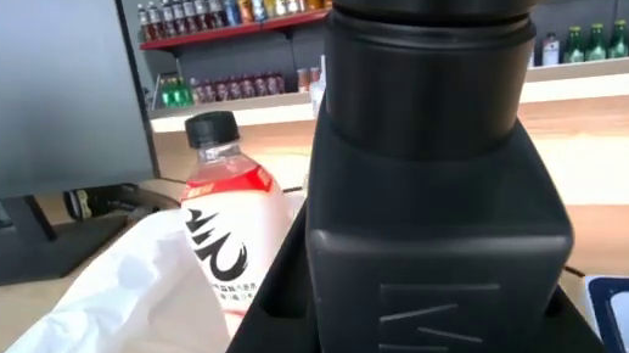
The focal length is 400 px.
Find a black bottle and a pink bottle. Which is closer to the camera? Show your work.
Black bottle: at (432, 237), depth ≈ 5.2 cm
Pink bottle: at (230, 237), depth ≈ 23.7 cm
Depths: 5.2 < 23.7
Answer: black bottle
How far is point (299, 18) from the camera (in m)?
1.771
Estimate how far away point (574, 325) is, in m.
0.080
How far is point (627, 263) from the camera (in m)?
0.406
